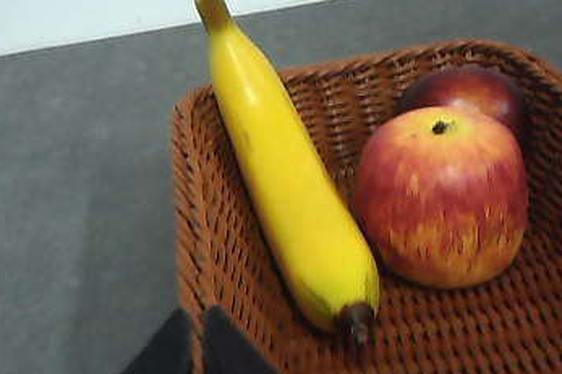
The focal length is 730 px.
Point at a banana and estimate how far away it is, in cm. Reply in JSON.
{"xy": [290, 169], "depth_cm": 33.5}
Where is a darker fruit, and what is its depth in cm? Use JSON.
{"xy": [470, 93], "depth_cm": 34.0}
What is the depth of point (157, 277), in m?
0.373
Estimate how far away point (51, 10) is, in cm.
71.2
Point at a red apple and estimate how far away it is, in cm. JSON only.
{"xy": [444, 193], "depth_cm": 28.6}
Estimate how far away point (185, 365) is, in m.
0.100
